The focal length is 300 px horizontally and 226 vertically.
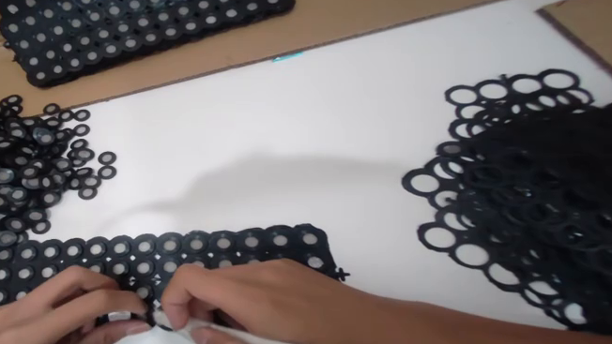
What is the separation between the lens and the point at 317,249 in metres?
0.246

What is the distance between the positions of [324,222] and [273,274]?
0.284 feet

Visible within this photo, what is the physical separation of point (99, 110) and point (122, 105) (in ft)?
0.088

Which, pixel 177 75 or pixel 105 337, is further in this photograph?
pixel 177 75

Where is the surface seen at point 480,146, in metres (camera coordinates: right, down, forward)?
(0.126, -0.026, 0.296)

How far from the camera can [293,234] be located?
0.247 meters

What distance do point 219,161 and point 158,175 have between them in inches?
2.35

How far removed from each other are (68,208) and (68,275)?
0.103m

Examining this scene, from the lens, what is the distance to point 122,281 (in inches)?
8.11

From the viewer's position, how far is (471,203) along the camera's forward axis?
0.913 ft

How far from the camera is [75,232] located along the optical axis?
8.57 inches

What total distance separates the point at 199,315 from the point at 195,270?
51 mm

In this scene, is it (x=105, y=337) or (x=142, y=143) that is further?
(x=142, y=143)

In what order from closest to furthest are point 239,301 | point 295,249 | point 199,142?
point 239,301, point 295,249, point 199,142

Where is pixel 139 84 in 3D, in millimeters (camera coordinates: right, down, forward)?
(-172, -127, 285)

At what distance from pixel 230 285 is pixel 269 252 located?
82 mm

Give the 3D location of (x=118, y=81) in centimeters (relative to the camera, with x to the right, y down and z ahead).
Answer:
(-19.8, -13.5, 28.3)

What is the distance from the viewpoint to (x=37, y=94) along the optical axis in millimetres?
262

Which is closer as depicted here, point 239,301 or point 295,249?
point 239,301

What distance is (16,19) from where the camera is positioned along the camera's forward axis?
0.239 meters

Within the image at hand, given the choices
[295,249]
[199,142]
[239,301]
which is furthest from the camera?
[199,142]

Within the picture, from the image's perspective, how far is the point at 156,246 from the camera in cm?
22.3

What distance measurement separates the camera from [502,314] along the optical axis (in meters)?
0.249
